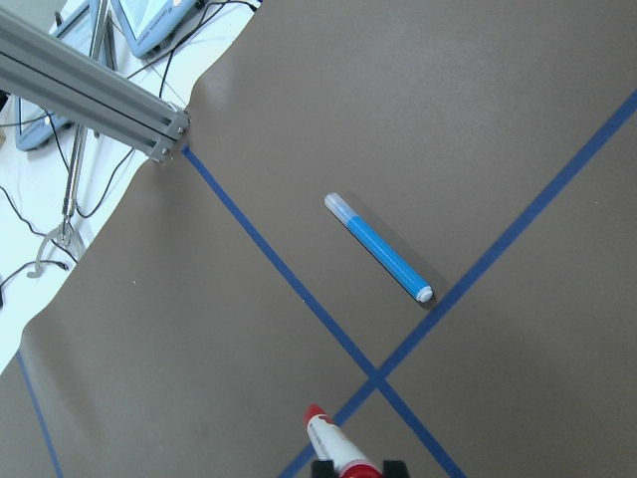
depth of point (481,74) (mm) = 393
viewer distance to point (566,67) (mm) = 359
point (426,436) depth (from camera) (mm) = 356
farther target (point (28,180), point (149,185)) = point (28,180)
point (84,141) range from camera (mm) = 824
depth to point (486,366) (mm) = 345
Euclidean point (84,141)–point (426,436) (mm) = 762
